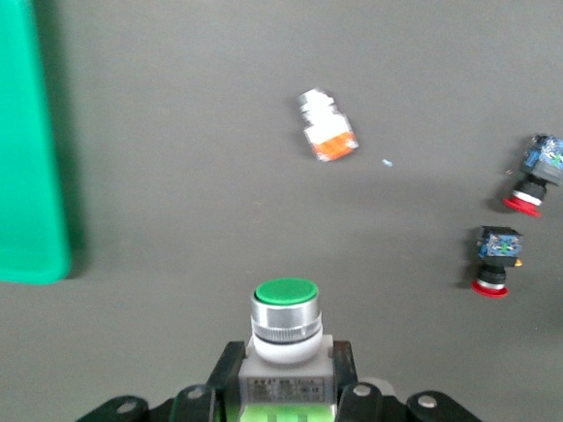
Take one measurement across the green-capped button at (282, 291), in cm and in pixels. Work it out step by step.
Actual span ≈ 2.3 cm
Edge pixels: (255, 291), (317, 291)
Apparent span = 317 − 255 = 62 px
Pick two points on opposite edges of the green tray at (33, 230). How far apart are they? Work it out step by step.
Actual span ≈ 26.7 cm
Edge pixels: (34, 24), (34, 282)
Apparent span = 282 − 24 = 258 px
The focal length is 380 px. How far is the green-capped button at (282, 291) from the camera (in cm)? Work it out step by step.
Distance from the camera = focal length × actual span / apparent span = 380 × 2.3 / 62 = 14.1 cm
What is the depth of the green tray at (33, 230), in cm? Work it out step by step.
Distance from the camera = focal length × actual span / apparent span = 380 × 26.7 / 258 = 39.3 cm
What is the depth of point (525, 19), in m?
0.339
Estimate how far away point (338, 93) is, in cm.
36.8
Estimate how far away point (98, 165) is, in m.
0.399
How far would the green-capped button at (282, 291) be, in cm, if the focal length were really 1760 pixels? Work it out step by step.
Distance from the camera = focal length × actual span / apparent span = 1760 × 2.3 / 62 = 65.3 cm
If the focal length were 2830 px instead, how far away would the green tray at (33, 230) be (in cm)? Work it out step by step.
Distance from the camera = focal length × actual span / apparent span = 2830 × 26.7 / 258 = 292.9 cm
